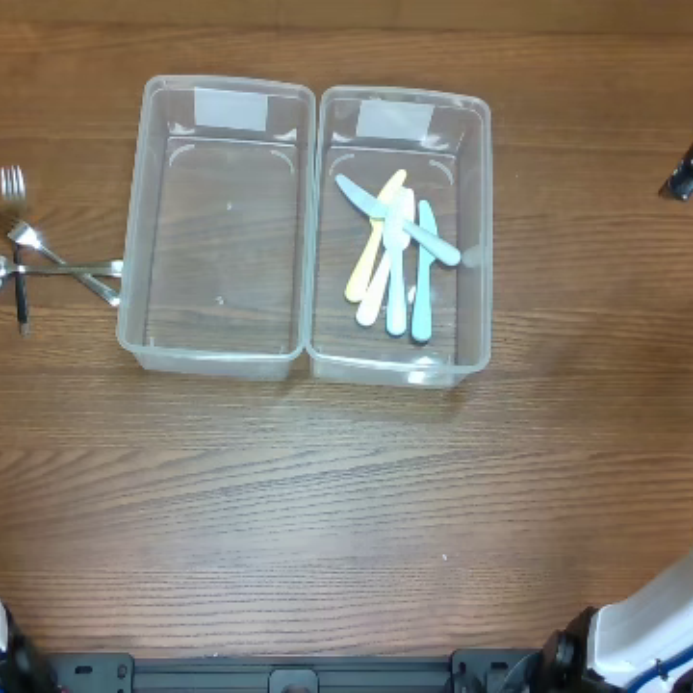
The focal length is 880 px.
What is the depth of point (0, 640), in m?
0.674
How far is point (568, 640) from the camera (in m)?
0.720
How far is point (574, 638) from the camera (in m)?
0.724
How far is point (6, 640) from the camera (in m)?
0.681
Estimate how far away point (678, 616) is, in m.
0.580
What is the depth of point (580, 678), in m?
0.685
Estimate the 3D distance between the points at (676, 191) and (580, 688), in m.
0.397
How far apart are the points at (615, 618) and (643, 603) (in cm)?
4.5
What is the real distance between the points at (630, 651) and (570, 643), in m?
0.085
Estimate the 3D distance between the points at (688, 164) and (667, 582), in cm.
31.5
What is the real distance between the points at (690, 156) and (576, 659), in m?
0.407
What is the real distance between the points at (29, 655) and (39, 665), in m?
0.025
